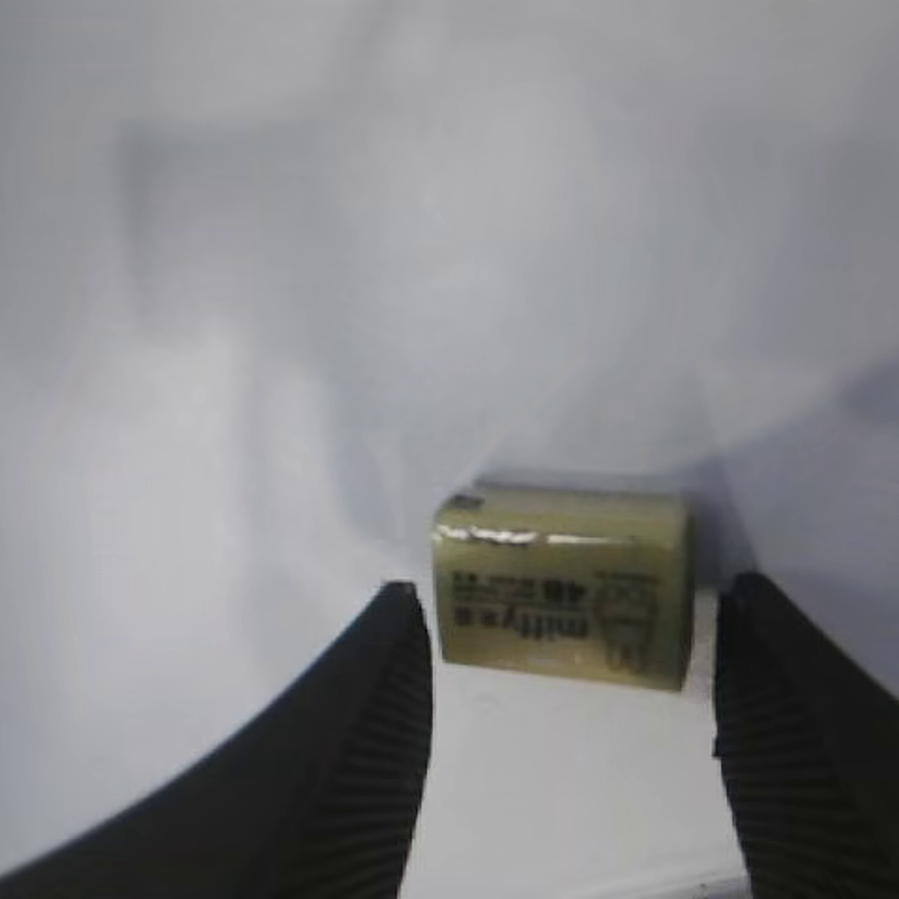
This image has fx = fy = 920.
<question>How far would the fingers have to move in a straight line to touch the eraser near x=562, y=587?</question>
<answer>approximately 1.6 cm</answer>
